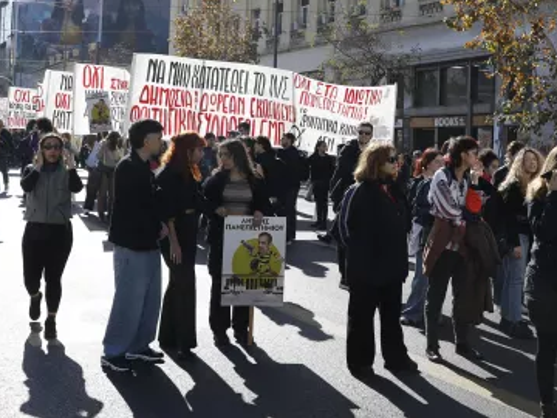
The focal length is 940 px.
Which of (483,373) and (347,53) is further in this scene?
(347,53)

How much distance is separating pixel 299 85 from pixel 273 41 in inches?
1161

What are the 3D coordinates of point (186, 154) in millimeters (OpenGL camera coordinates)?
(-728, 441, -7542)

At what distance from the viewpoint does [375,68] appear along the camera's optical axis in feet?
107

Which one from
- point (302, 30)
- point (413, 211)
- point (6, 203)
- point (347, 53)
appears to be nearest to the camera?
point (413, 211)

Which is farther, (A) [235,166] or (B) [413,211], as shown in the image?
(B) [413,211]

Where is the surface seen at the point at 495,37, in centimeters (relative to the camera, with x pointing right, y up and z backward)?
(483, 380, -2031)

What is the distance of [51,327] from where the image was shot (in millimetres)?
8155

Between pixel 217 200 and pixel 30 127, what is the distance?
17849mm

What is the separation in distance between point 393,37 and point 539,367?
29.1 meters

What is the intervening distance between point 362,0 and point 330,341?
89.0 feet

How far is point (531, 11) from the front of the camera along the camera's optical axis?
2038 centimetres

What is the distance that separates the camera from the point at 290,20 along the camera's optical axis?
4224 cm

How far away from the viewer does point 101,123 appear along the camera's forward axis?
698 inches

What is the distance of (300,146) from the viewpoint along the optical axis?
14413mm

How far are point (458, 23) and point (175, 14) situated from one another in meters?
38.7

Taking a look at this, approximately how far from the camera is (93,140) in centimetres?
2223

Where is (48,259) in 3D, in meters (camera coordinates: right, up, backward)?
(-1.97, -0.43, -8.35)

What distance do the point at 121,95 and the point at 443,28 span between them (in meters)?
16.6

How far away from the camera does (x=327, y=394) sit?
21.4 ft

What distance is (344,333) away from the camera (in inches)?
334

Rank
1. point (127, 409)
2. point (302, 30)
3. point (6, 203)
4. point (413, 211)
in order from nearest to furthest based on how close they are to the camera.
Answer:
1. point (127, 409)
2. point (413, 211)
3. point (6, 203)
4. point (302, 30)

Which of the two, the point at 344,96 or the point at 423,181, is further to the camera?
the point at 344,96
